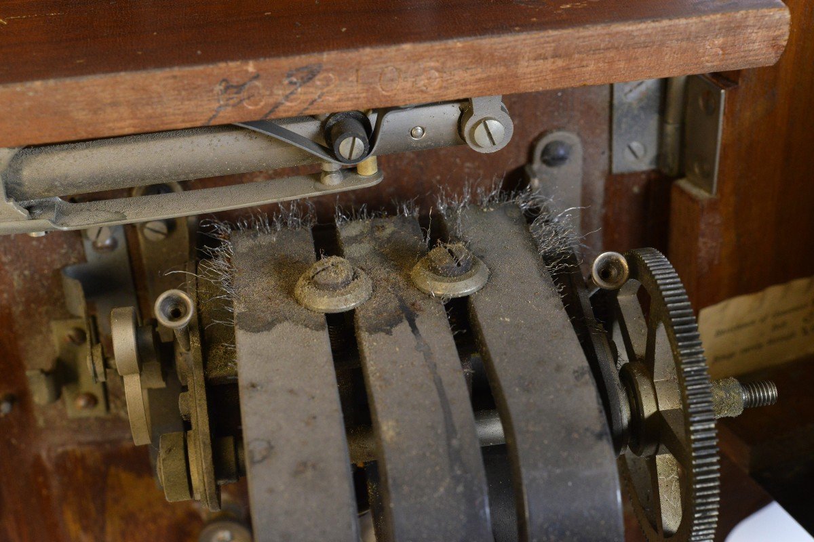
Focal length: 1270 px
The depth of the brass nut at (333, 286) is 10.2 in.
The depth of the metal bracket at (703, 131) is 12.5 in.
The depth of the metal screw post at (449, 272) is 10.3 in.
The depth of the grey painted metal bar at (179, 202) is 10.7 in.
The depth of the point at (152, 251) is 12.5 in.
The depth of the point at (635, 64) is 10.2 in.
